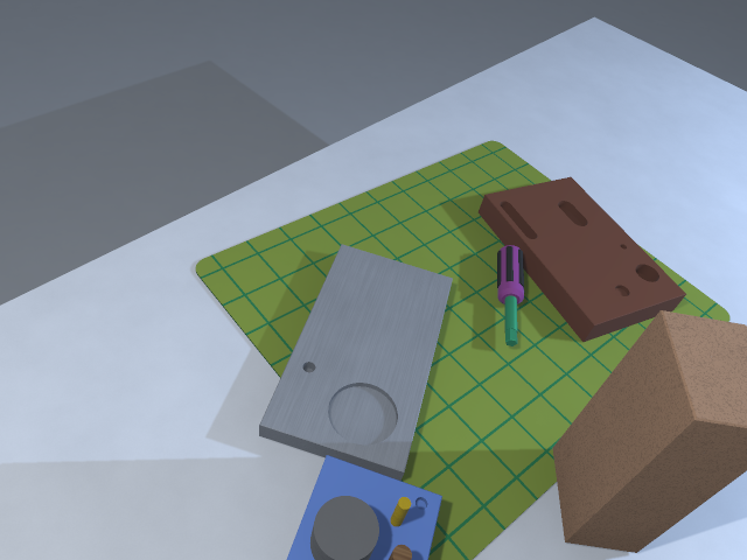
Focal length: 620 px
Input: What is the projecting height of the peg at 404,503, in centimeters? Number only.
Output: 2
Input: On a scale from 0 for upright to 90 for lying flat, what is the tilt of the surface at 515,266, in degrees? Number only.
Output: 84
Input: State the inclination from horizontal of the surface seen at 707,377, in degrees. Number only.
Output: 0
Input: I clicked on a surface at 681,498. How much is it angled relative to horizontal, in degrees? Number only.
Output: 90
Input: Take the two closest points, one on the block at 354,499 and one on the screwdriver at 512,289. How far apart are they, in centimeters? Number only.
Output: 13
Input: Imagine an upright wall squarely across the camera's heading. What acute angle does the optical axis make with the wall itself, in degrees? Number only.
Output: 43
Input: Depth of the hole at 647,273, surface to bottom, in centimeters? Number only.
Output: 1
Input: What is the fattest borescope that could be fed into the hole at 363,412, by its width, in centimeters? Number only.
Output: 4
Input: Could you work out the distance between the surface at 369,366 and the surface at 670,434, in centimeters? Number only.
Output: 19
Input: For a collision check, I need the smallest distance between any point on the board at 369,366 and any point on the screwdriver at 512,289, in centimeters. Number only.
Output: 4
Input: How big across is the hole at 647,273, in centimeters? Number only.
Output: 2
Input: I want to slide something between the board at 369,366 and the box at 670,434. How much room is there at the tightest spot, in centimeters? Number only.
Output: 9
